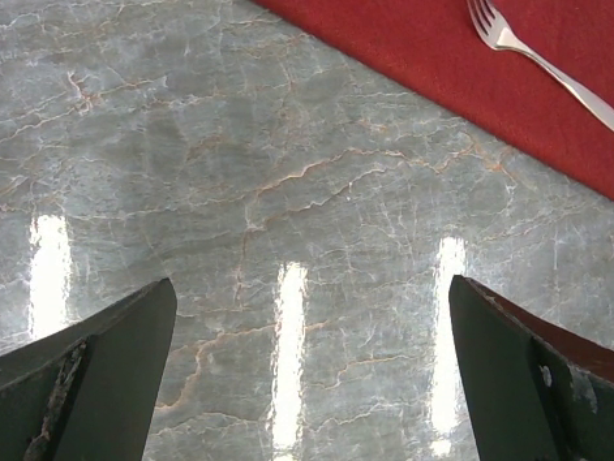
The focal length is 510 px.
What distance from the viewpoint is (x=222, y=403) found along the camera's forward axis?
0.31 meters

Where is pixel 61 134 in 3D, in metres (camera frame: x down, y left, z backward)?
(-0.051, 0.130, -0.272)

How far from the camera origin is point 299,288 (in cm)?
31.9

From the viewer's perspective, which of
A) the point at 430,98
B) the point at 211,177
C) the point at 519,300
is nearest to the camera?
the point at 211,177

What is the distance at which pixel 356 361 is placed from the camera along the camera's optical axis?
0.33 meters

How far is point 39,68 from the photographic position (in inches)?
10.53

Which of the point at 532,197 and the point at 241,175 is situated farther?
the point at 532,197

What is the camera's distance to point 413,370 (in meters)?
0.35

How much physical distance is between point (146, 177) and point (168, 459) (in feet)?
0.53

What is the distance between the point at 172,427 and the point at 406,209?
199mm

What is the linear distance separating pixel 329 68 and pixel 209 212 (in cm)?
11.9

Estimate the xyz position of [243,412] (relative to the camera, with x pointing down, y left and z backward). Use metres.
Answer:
(0.110, 0.039, -0.310)

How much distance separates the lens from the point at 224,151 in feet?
0.99

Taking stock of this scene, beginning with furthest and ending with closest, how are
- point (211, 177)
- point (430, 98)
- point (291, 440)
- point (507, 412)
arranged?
1. point (430, 98)
2. point (291, 440)
3. point (211, 177)
4. point (507, 412)

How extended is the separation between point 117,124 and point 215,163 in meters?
0.06

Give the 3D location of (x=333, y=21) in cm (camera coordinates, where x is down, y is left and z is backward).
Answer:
(-12.9, -1.6, -31.2)

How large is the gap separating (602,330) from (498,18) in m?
0.26

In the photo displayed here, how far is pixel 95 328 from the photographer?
105mm

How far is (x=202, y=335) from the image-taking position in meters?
0.30

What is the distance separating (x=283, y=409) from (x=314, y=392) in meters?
0.02

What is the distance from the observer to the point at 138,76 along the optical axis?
0.28 m

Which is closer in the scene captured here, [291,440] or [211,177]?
[211,177]

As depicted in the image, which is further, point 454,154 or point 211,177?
point 454,154
